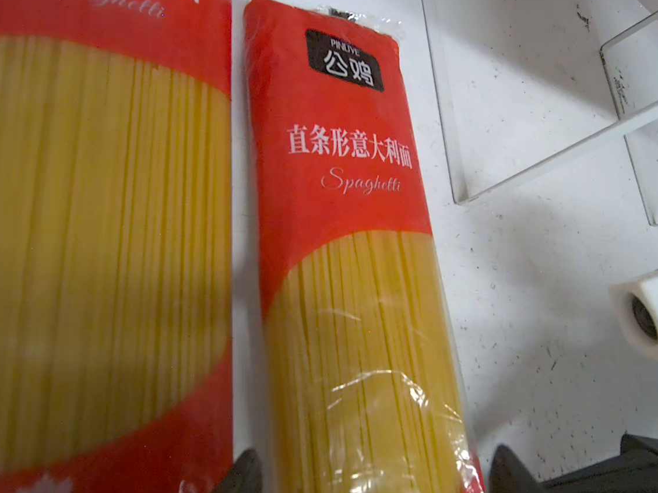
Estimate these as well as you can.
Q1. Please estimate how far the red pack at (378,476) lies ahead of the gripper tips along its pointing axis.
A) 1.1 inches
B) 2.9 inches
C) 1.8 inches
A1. A

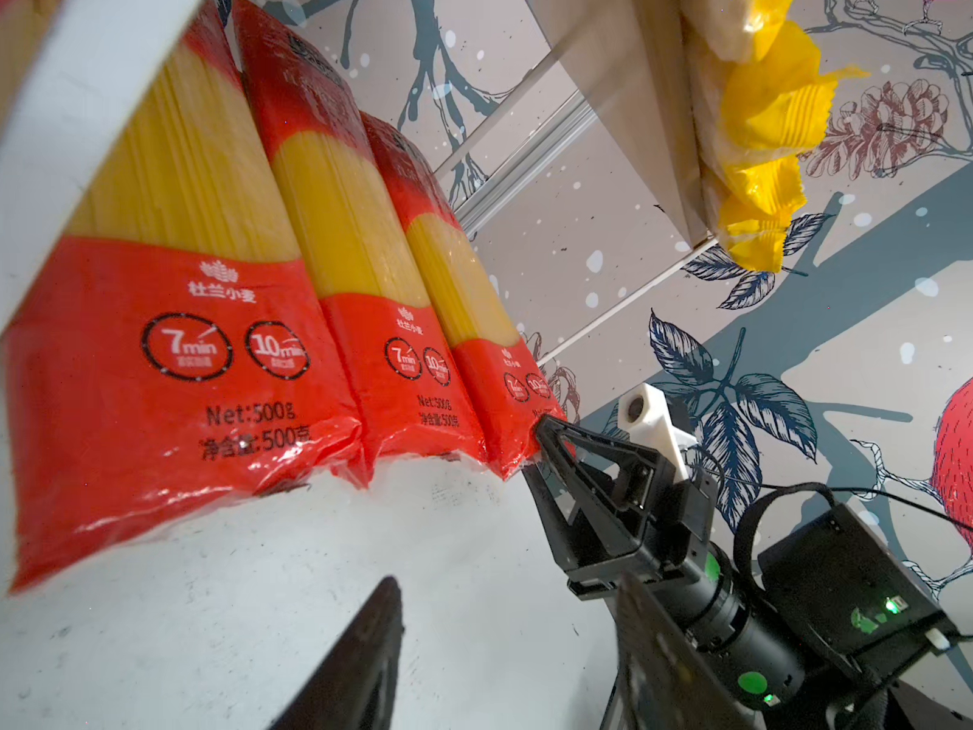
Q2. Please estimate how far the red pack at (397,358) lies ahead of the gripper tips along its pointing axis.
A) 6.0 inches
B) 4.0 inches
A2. B

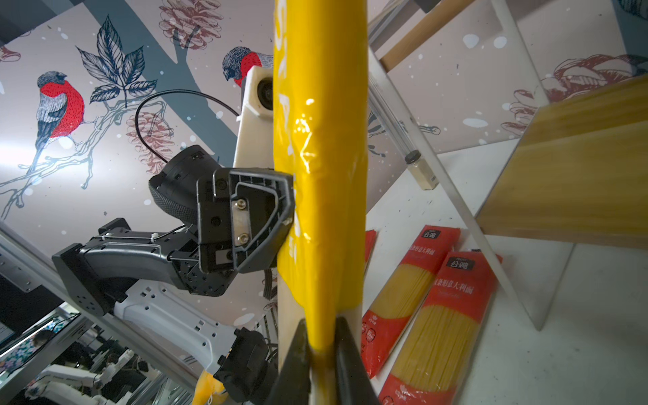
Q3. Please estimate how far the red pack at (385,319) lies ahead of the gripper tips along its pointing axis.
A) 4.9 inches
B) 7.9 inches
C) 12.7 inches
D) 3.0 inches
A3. B

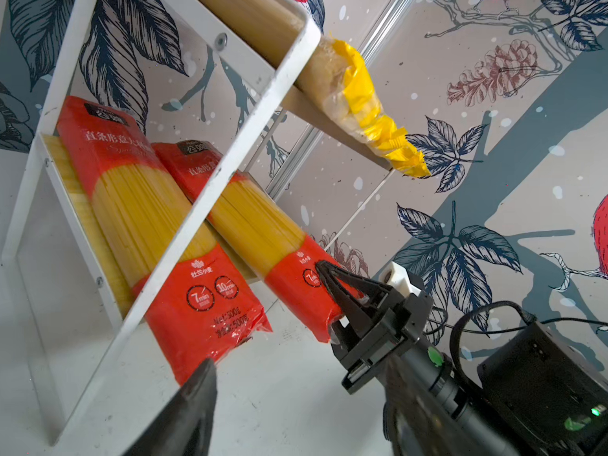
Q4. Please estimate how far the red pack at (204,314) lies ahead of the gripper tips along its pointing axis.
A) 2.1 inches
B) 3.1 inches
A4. B

